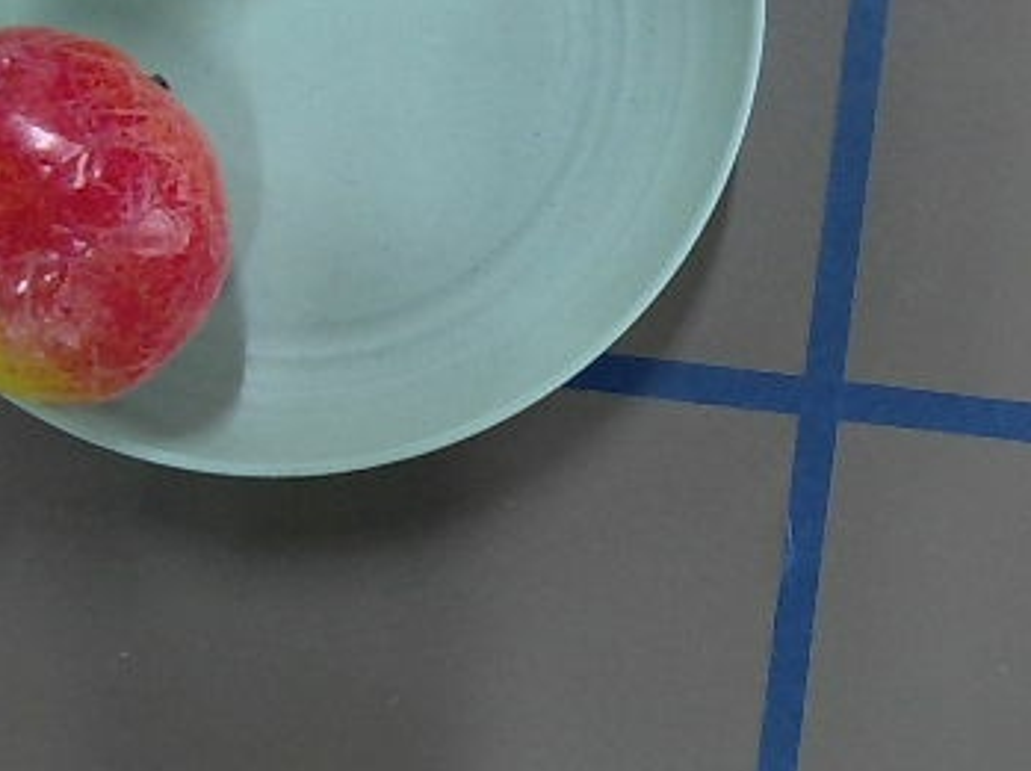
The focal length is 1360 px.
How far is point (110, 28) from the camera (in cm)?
34.5
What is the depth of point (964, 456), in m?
0.353
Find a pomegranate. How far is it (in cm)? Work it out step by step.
Position in the image: (42, 214)
Opposite edges: (35, 28), (35, 403)
Size in the image = 403 - 28 = 375 px
True size ≈ 7.8 cm
Distance from the camera = focal length * true size / size in the image = 1360 * 7.8 / 375 = 28.3 cm
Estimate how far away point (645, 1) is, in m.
0.342
